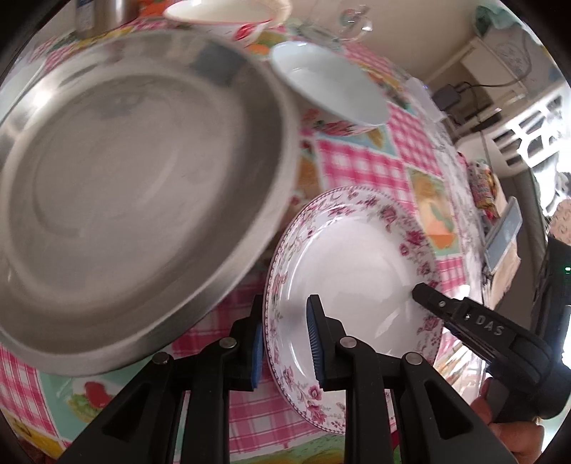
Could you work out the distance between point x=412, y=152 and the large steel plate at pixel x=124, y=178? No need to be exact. Just about 0.32 meters.
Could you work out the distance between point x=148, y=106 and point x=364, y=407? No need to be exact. Just about 0.19 meters.
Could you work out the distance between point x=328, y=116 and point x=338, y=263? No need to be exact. Just about 0.10 meters.
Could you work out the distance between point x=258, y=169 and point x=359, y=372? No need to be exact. Just about 0.10 meters.
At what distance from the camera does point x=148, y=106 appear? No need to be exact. 0.11 meters or so.
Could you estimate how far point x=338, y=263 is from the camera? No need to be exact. 0.15 meters from the camera.
